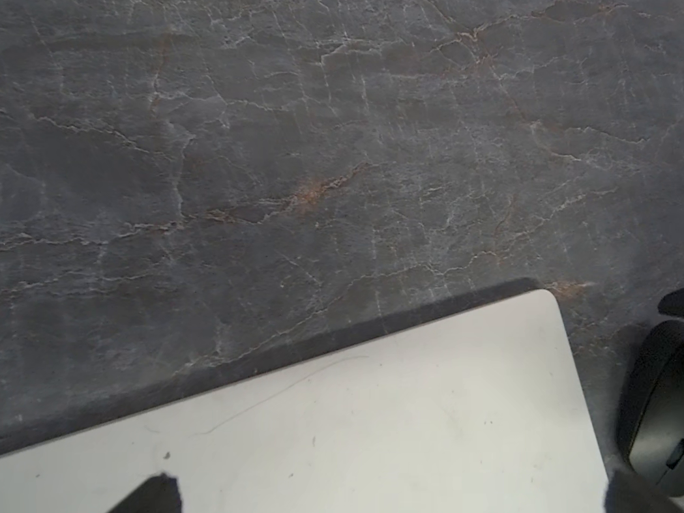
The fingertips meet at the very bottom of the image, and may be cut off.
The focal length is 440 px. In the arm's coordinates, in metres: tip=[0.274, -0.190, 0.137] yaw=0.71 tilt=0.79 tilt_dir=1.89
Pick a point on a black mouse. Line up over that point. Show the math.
Black mouse: pixel (681, 387)
Where the gripper would land: (297, 436)
Offset right in the image ≈ 0.214 m
Offset up in the image ≈ 0.015 m
Image right, in the arm's axes = (cos(yaw), sin(yaw)) = (cos(0.71), sin(0.71)) = (0.758, 0.652)
Image up, in the arm's axes = (-sin(yaw), cos(yaw)) = (-0.652, 0.758)
Move = offset right × image right + offset up × image up = 0.214 × (0.758, 0.652) + 0.015 × (-0.652, 0.758) = (0.152, 0.151) m
Goal = tip + move = (0.274, -0.190) + (0.152, 0.151) = (0.426, -0.039) m
Distance to move = √(0.152² + 0.151²) = 0.214 m
Lined up before the move (within 0.02 m)? 0.214 ≥ 0.02, so no
